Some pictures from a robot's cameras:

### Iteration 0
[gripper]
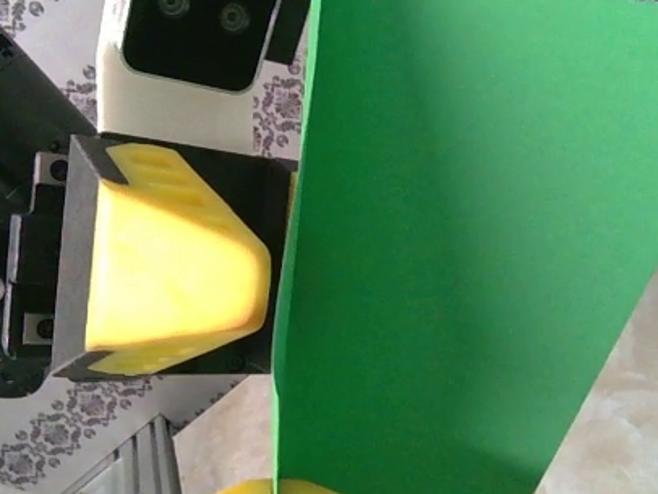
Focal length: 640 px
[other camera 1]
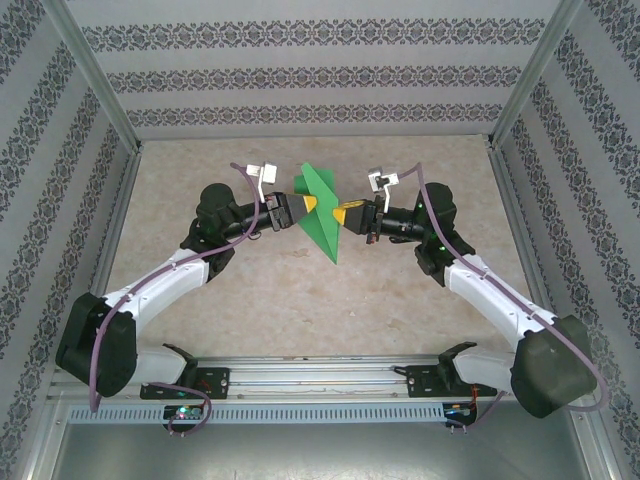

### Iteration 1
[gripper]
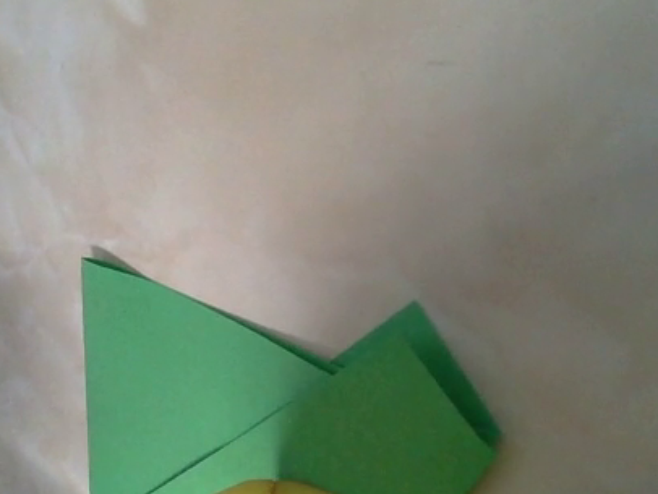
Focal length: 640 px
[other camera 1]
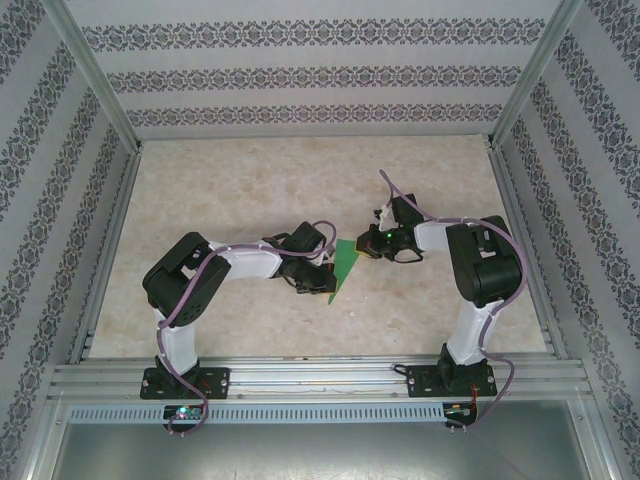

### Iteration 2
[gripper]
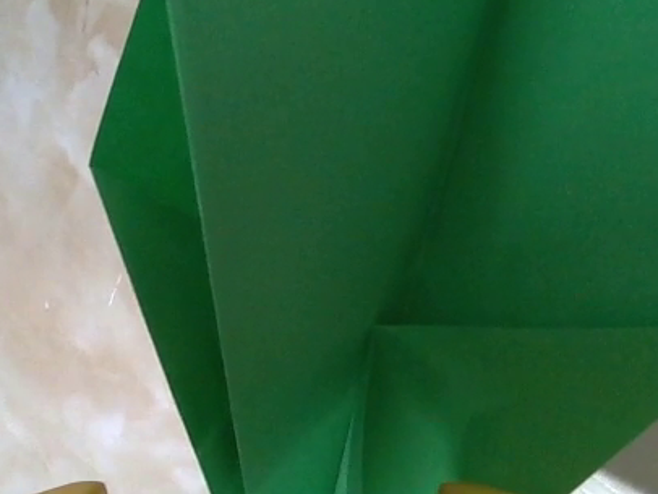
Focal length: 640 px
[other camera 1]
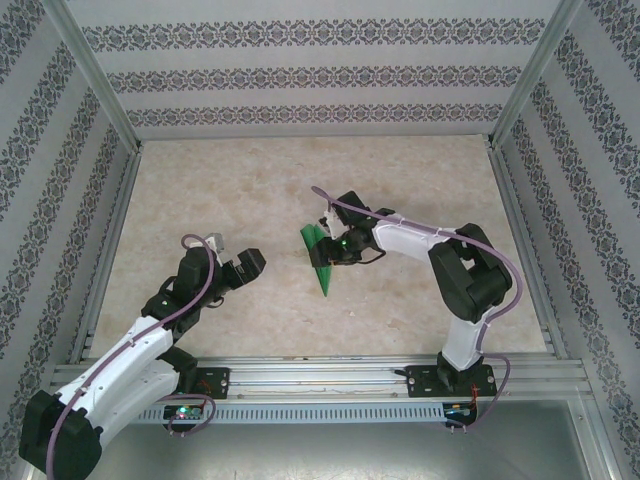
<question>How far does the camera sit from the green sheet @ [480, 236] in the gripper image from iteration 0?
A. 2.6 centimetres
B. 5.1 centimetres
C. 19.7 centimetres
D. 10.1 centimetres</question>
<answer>D.</answer>
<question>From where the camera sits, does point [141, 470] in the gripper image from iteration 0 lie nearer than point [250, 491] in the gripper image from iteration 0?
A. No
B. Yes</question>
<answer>A.</answer>
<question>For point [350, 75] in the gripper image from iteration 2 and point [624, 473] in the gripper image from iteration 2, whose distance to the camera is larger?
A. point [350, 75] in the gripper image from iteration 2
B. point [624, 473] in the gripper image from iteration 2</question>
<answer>B.</answer>
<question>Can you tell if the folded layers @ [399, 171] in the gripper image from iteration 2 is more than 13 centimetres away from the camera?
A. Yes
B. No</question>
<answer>B.</answer>
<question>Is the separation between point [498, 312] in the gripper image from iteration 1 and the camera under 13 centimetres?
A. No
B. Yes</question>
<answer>B.</answer>
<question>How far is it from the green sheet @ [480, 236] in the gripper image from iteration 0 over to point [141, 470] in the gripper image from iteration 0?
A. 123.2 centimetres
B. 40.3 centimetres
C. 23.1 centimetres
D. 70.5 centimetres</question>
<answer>D.</answer>
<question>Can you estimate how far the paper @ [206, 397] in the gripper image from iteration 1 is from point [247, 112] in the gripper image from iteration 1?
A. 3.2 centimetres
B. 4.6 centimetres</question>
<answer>B.</answer>
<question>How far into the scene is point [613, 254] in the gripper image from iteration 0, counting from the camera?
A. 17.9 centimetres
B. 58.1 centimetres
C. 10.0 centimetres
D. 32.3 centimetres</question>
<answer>C.</answer>
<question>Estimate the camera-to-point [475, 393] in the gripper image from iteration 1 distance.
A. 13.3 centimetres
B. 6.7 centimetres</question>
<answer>B.</answer>
